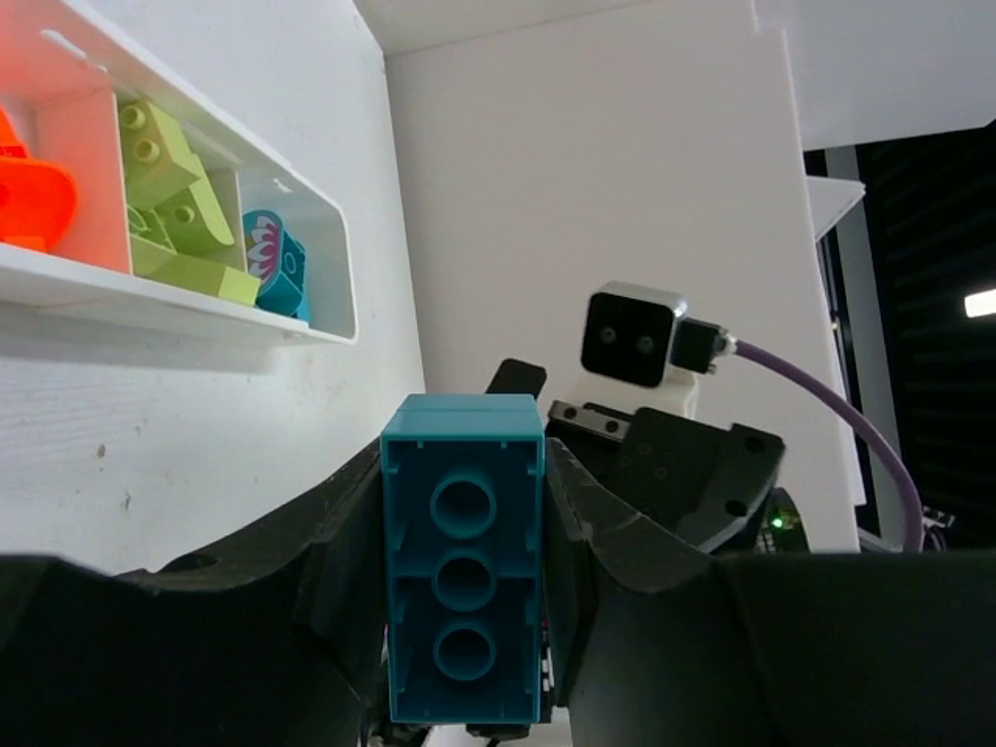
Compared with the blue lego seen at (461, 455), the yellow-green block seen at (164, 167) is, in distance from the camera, farther.
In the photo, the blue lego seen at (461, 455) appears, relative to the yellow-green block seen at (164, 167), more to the right.
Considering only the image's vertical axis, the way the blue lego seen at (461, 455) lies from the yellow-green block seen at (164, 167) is down.
